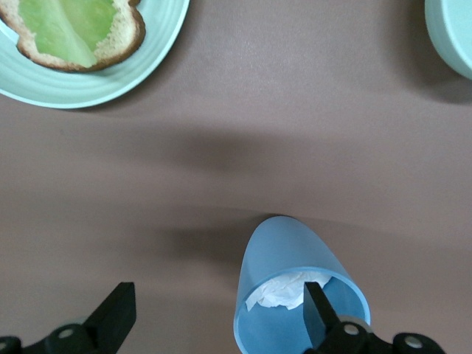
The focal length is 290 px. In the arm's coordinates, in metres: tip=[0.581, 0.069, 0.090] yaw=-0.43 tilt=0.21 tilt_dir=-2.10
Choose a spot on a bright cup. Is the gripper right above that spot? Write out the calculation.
Bright cup: pixel (282, 246)
Going straight down, the gripper lands at: (228, 217)
Gap right in the image ≈ 0.039 m
Gap up in the image ≈ 0.010 m (measured in the arm's xy plane; from this camera angle, the point appears below the landing spot)
Image right, in the arm's axes = (cos(yaw), sin(yaw)) = (cos(-0.43), sin(-0.43)) = (0.909, -0.417)
Image up, in the arm's axes = (-sin(yaw), cos(yaw)) = (0.417, 0.909)
Move = gap right × image right + gap up × image up = 0.039 × (0.909, -0.417) + 0.010 × (0.417, 0.909) = (0.040, -0.007) m
Target = tip + move = (0.581, 0.069) + (0.040, -0.007) = (0.621, 0.062) m
Distance to move = √(0.040² + (-0.007)²) = 0.041 m
Lined up (within 0.02 m)? 0.041 ≥ 0.02, so no
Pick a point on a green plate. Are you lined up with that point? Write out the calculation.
Green plate: pixel (28, 82)
Going straight down, the gripper lands at: (228, 217)
Gap right in the image ≈ -0.149 m
Gap up in the image ≈ 0.118 m
Image right, in the arm's axes = (cos(yaw), sin(yaw)) = (cos(-0.43), sin(-0.43)) = (0.909, -0.417)
Image up, in the arm's axes = (-sin(yaw), cos(yaw)) = (0.417, 0.909)
Move = gap right × image right + gap up × image up = -0.149 × (0.909, -0.417) + 0.118 × (0.417, 0.909) = (-0.086, 0.169) m
Target = tip + move = (0.581, 0.069) + (-0.086, 0.169) = (0.495, 0.238) m
Distance to move = √((-0.086)² + 0.169²) = 0.190 m
Lined up (within 0.02 m)? 0.190 ≥ 0.02, so no
